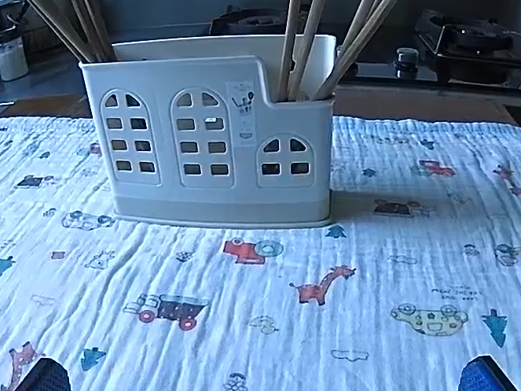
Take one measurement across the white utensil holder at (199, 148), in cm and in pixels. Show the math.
Physical span ≈ 15.5 cm
Edges: (205, 36), (210, 225)
Span in the image = √((210 − 205)² + (225 − 36)²) = 189 px
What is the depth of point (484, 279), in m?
0.324
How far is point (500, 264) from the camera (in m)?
0.339
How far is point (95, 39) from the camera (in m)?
0.324
